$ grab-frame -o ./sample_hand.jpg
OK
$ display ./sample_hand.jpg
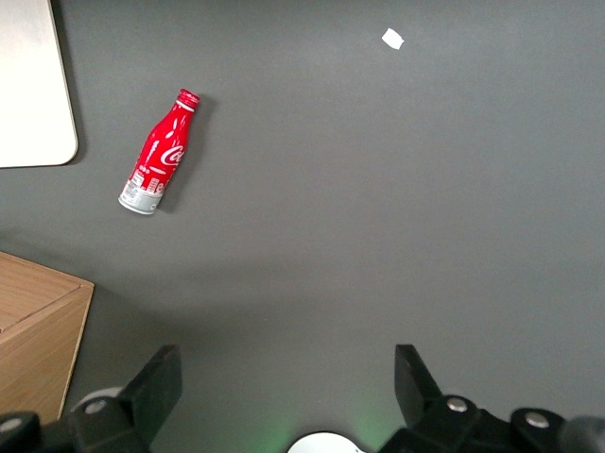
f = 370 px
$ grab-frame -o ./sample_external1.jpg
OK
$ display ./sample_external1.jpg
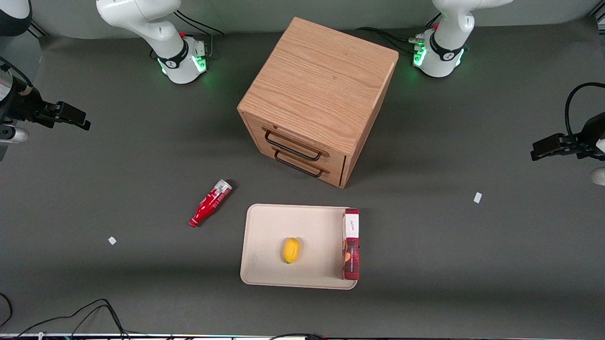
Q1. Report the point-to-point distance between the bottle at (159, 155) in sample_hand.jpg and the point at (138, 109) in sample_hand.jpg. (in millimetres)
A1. 89 mm.

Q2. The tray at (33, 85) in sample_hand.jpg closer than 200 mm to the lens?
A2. No.

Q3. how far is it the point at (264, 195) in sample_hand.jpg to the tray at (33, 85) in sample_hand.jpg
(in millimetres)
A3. 371 mm.

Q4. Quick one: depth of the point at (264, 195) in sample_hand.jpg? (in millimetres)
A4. 563 mm.

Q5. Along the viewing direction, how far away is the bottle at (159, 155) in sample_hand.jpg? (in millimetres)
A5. 508 mm.

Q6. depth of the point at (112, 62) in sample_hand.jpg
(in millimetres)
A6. 521 mm.

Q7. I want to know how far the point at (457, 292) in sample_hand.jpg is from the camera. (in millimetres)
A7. 596 mm.

